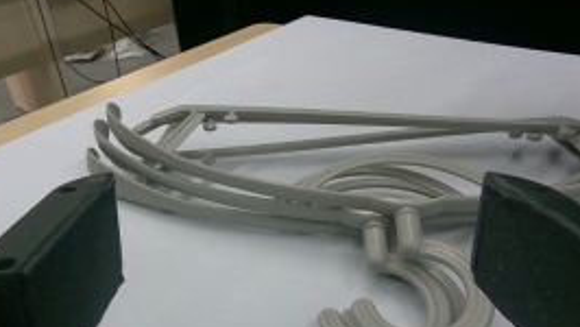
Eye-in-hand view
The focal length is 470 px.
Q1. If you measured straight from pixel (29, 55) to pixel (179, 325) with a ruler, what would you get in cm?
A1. 146.1

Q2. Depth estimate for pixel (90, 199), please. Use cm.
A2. 8.3

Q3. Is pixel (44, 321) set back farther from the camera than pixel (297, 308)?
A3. No.

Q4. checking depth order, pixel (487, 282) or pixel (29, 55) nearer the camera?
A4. pixel (487, 282)

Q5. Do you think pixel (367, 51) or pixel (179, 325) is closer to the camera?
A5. pixel (179, 325)

